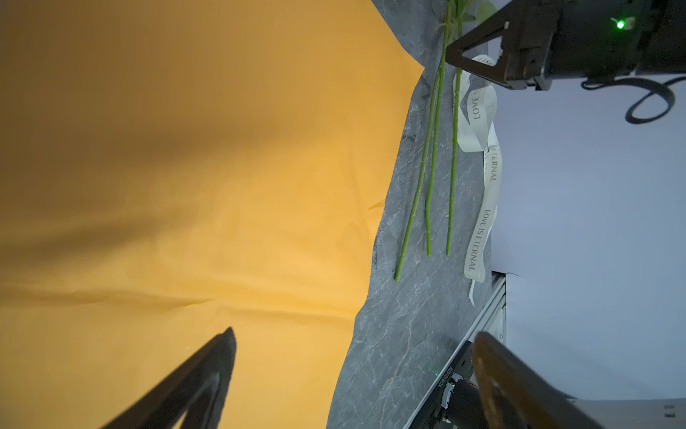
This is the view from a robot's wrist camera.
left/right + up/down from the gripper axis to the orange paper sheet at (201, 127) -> 0.085 meters to the left, 0.065 meters up
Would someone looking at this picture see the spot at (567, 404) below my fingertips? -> yes
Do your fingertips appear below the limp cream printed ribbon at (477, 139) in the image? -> yes
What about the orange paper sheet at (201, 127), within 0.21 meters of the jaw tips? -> yes
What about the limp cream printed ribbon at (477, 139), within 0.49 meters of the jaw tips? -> yes
